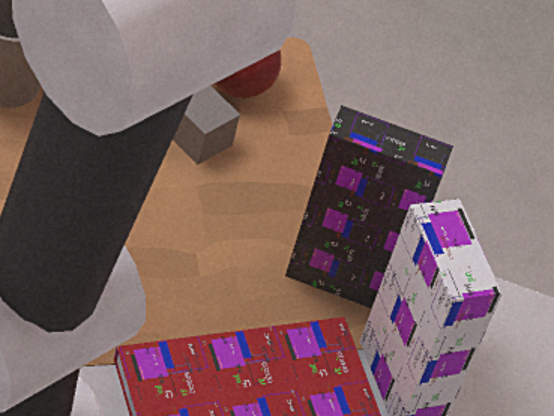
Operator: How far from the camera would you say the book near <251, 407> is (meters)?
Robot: 1.61 m
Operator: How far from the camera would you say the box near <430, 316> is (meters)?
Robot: 1.54 m
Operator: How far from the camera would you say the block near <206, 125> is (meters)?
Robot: 1.76 m
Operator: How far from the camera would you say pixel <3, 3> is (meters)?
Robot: 1.77 m
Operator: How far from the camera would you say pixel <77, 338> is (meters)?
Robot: 1.39 m
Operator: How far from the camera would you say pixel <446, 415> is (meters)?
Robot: 1.64 m
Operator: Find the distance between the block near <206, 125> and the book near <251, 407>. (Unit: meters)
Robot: 0.27 m
